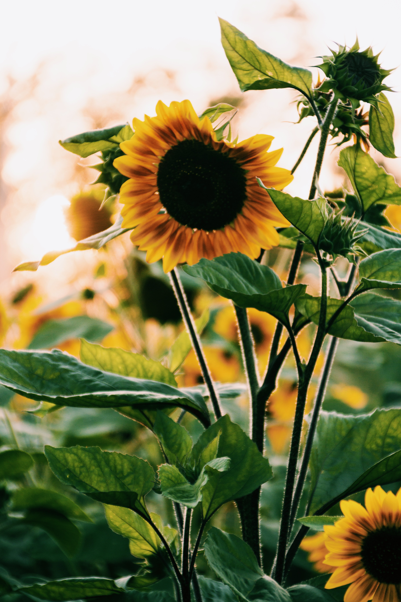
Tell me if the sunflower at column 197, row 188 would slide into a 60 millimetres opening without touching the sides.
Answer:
No.
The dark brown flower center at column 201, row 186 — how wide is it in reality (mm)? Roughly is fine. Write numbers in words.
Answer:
Sixty-nine millimetres.
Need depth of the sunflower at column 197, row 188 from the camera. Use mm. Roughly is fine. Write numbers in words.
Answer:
Six hundred forty-four millimetres.
